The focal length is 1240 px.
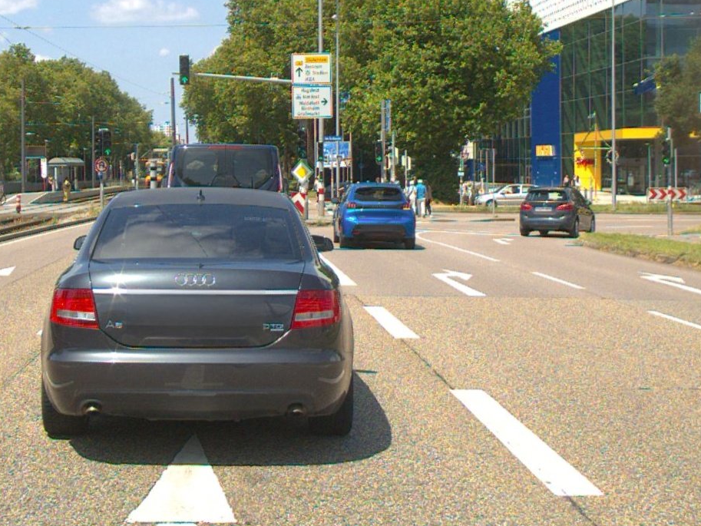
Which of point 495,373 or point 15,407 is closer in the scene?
point 15,407

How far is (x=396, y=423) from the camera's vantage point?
7994 millimetres

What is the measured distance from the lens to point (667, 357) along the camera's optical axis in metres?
11.2

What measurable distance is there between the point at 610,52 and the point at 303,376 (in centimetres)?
6282

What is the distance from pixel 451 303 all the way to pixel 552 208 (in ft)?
79.0

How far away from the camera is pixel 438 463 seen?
6.96m

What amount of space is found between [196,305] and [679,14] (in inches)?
1243

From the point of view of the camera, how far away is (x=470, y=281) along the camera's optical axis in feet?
62.9

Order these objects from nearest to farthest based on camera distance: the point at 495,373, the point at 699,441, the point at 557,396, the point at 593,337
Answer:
1. the point at 699,441
2. the point at 557,396
3. the point at 495,373
4. the point at 593,337

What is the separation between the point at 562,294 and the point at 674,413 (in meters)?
8.90

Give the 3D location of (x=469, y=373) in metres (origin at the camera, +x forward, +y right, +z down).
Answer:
(10.00, 0.93, 0.83)

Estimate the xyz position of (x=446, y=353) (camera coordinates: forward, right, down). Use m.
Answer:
(11.11, 0.84, 0.76)

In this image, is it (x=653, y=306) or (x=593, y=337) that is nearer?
(x=593, y=337)

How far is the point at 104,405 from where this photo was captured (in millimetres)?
6484

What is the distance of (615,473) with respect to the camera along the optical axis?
6760mm

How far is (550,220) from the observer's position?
3928cm

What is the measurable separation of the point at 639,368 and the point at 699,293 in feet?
25.4

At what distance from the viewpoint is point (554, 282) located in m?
19.1

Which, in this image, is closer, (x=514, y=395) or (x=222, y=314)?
(x=222, y=314)

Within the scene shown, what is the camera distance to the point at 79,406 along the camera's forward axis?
6633 millimetres

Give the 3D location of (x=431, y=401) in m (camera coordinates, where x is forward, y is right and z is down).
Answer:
(8.63, 0.55, 0.90)

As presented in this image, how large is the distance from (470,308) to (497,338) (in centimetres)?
289

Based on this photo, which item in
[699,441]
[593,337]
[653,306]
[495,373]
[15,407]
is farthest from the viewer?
[653,306]
